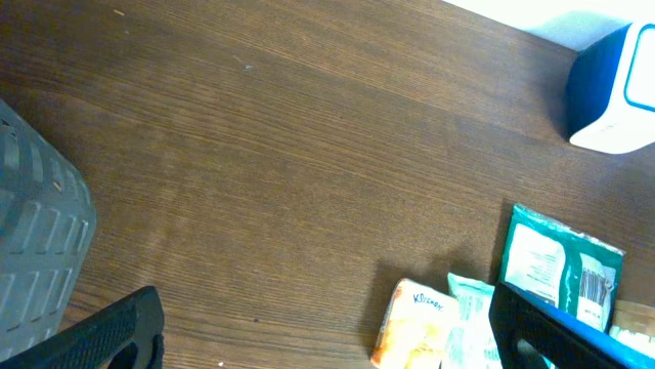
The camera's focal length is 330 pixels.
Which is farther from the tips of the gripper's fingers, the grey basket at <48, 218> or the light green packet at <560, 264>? light green packet
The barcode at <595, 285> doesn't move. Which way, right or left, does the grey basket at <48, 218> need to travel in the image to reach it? right
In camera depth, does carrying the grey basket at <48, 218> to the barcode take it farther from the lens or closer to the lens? farther
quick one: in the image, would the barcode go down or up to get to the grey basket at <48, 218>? up
